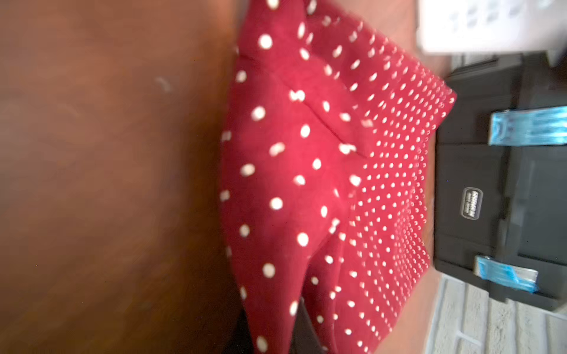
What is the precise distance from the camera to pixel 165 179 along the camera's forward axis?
65 millimetres

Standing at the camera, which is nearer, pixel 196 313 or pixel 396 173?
pixel 196 313

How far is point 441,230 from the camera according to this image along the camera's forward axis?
38.1 cm

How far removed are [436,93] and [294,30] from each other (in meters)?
0.184

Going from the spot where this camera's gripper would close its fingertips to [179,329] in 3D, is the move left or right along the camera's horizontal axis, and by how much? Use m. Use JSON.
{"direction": "left", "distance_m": 0.036}

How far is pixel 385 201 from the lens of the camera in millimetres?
170

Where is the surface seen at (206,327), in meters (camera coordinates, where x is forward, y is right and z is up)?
(0.080, -0.029, -0.057)

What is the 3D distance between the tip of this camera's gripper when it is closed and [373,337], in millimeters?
106

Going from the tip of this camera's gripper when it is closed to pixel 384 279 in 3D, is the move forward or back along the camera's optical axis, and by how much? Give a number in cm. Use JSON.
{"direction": "forward", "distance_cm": 7.1}

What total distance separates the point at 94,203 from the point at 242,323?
5.5 centimetres

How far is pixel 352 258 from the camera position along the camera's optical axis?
0.135 m

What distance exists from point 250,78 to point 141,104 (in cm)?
3.4

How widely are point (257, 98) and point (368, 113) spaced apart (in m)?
0.095

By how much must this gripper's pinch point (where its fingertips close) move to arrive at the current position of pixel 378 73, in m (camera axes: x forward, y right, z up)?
(0.023, 0.059, 0.108)

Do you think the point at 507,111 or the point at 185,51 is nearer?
the point at 185,51

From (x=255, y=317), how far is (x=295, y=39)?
0.089m

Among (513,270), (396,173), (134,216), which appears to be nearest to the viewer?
(134,216)

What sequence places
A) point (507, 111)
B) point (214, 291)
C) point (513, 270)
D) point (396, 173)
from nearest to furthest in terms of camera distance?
point (214, 291) < point (396, 173) < point (507, 111) < point (513, 270)

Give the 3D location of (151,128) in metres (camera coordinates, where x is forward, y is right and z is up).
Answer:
(0.060, -0.039, 0.013)

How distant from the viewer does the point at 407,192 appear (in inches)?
7.88

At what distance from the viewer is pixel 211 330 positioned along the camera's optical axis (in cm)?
8.1

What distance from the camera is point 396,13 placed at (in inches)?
7.01

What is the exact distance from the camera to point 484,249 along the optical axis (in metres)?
0.342

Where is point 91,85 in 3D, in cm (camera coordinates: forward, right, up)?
(5.0, -4.7, 2.2)

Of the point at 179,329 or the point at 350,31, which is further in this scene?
the point at 350,31

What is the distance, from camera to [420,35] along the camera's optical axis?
207 mm

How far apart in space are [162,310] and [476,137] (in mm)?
402
